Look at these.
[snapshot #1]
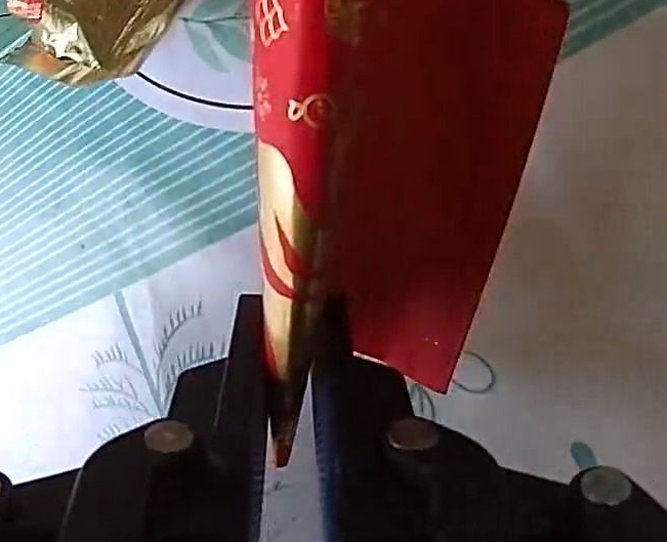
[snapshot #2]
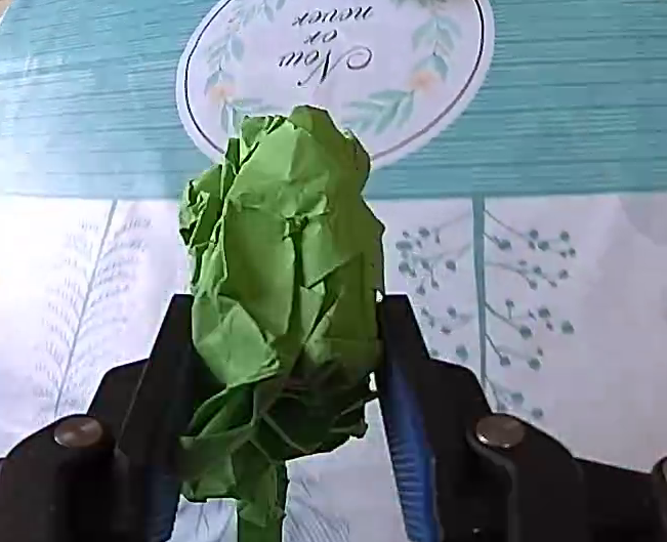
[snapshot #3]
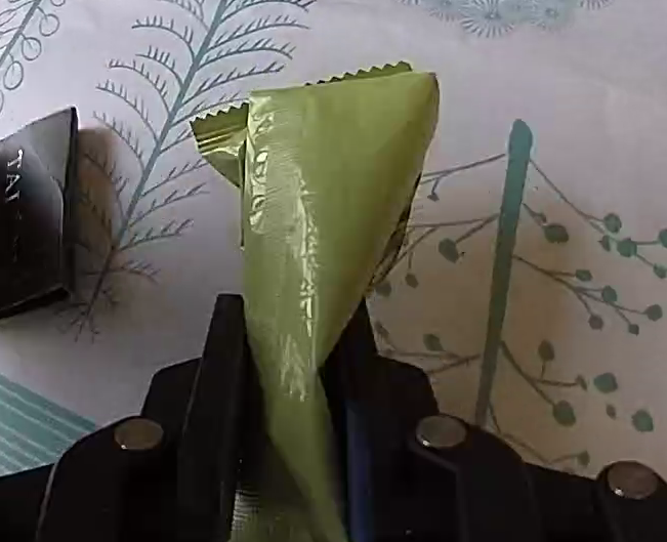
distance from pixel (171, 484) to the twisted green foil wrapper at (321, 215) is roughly 4.8cm
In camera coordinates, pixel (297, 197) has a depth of 10.4cm.
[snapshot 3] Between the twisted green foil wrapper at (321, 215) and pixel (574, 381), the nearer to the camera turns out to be the twisted green foil wrapper at (321, 215).
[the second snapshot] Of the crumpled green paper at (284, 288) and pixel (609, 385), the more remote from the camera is pixel (609, 385).
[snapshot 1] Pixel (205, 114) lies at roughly 18.1cm from the camera.
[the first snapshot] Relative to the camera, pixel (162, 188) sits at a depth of 18.6cm.
